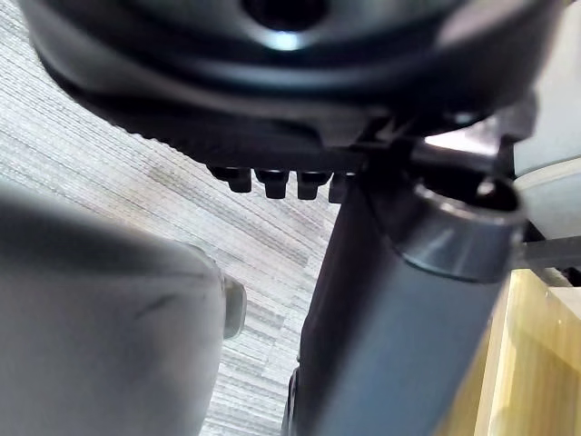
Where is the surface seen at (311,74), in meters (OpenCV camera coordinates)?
(0.002, -0.025, 0.042)

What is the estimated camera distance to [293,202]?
50.7 centimetres

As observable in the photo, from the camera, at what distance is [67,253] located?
0.17 meters

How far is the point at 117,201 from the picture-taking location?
0.38m

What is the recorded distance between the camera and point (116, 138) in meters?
0.39

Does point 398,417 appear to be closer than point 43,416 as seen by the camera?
Yes

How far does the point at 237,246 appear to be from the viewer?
0.45 metres

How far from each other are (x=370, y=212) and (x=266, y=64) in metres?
0.03

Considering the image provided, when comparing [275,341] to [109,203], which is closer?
[109,203]

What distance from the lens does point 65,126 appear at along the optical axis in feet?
1.19

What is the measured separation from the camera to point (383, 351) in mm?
44

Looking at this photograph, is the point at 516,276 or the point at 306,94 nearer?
the point at 306,94

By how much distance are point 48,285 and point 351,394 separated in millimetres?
182

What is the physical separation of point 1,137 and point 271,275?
0.41 meters

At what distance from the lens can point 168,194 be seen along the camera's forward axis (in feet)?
1.34

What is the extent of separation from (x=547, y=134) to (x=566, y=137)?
38mm

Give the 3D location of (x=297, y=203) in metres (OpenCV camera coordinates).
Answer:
(-0.007, -0.055, 0.510)

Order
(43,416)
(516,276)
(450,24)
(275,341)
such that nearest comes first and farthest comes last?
(450,24) < (43,416) < (516,276) < (275,341)

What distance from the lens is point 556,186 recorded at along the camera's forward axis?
554 mm

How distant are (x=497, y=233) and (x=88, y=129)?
1.603ft

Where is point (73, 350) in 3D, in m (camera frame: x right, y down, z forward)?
(-0.127, 0.065, 0.150)

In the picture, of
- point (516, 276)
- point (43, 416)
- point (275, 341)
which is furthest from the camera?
point (275, 341)

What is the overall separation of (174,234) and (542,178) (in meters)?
0.73
